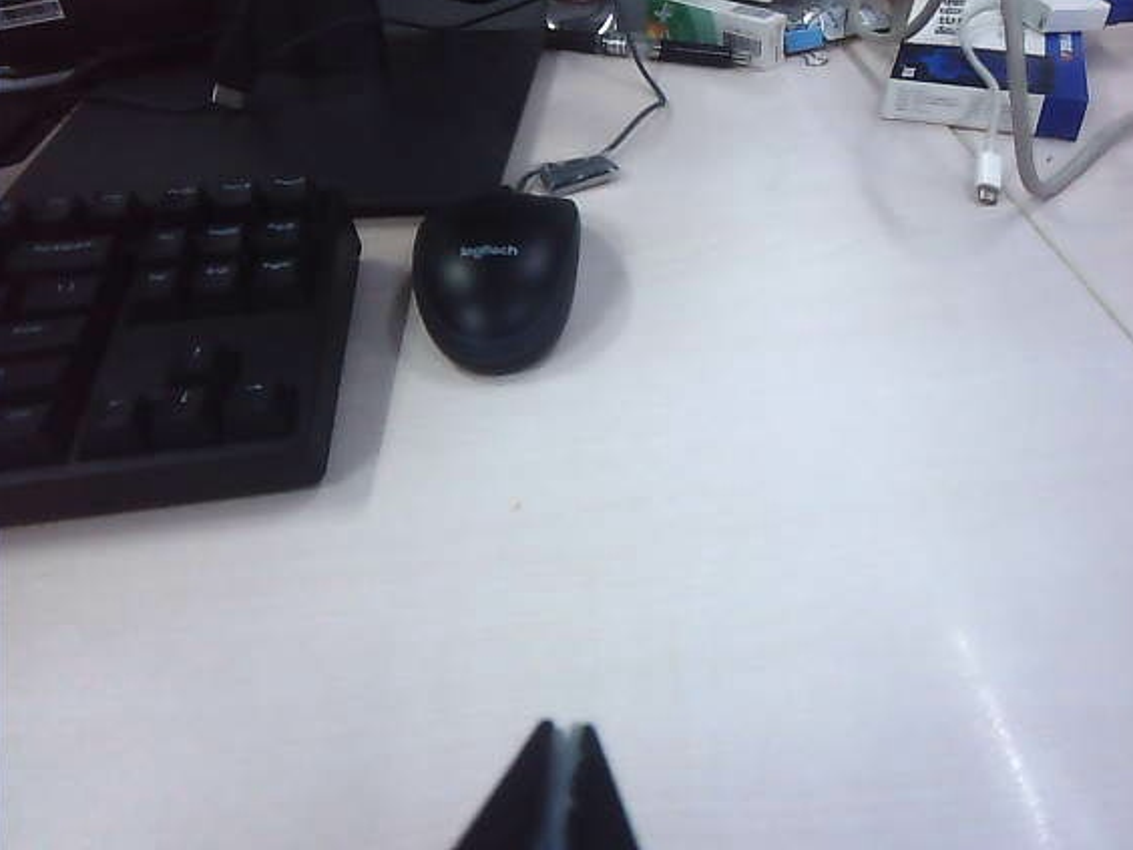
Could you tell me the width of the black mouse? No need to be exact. ~6 centimetres
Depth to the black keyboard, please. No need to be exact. ~30 centimetres
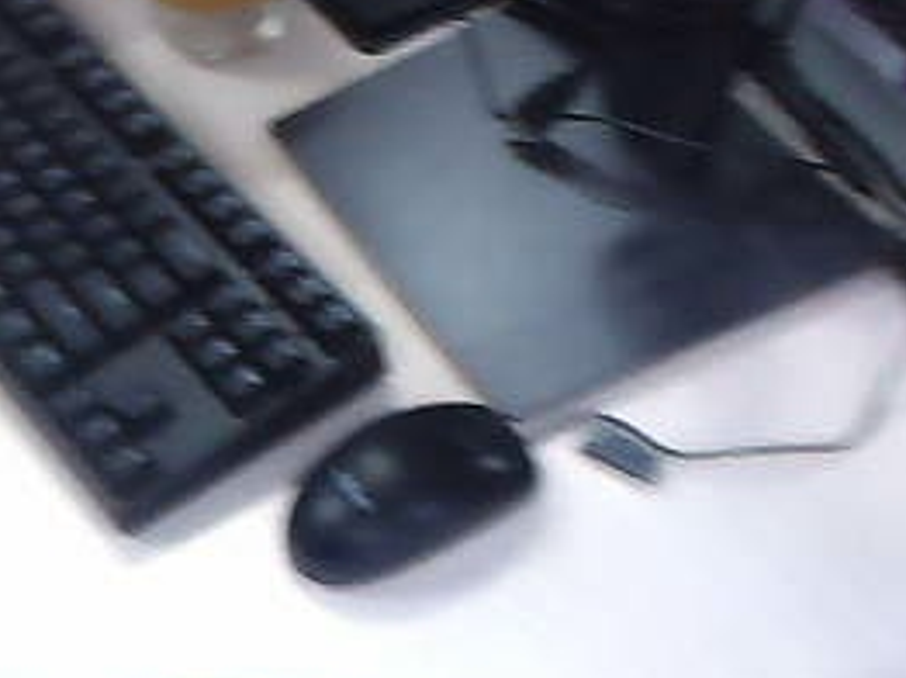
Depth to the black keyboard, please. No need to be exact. ~71 centimetres
